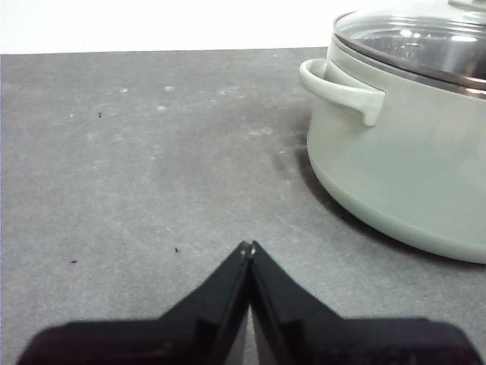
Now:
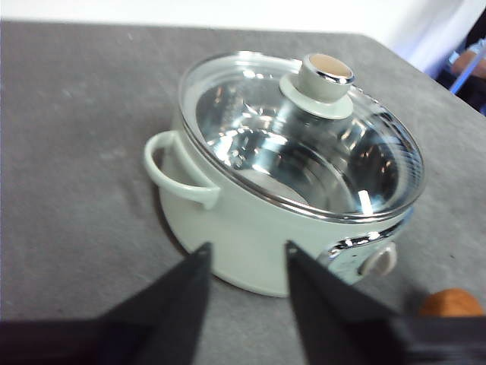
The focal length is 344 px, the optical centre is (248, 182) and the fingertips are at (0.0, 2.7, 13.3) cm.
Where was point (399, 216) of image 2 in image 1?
out of view
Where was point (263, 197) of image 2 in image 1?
[447, 86]
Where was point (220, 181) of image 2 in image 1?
[385, 83]
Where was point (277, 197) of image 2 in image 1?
[466, 80]
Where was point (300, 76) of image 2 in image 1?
out of view
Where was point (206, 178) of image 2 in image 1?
[368, 86]
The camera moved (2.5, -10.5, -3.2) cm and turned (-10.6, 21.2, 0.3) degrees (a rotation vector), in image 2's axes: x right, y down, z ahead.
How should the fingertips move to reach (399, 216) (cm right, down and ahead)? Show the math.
In image 1: out of view, so can't triangulate
Estimated depth ≈ 27.7 cm
Right of the camera ≈ 12.0 cm
Down from the camera ≈ 2.7 cm
From the fingertips = (right, down, depth) − fingertips = (12.0, 2.7, 27.7) − (0.0, 2.7, 13.3) = (12.0, 0.0, 14.4) cm
Between the fingers? no
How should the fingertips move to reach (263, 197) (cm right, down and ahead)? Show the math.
In image 1: (447, 86)
Lens distortion: small
Corrected for the turn = (447, 86) rotated by (10.6, -21.2, -0.3) degrees = (308, 30)
Shift in y = 30 − 197 = -167 px
Pixels from centre = 30 − 182 = -152 px
Depth = (focal length × move down − pixels from centre × move ahead) ÷ shift = (344 × (-10.5) − (-152) × (-3.2)) ÷ (-167) = (-3612 − 486.4) ÷ (-167) = -4098.4 ÷ (-167) = 24.5 cm
Right of the camera = (x − centre x) × depth ÷ focal length = (263 − 248) × 24.5 ÷ 344 = 1.1 cm
Down from the camera = (y − centre y) × depth ÷ focal length = (197 − 182) × 24.5 ÷ 344 = 1.1 cm
From the fingertips = (right, down, depth) − fingertips = (1.1, 1.1, 24.5) − (0.0, 2.7, 13.3) = (1.1, -1.6, 11.2) cm
Between the fingers? no
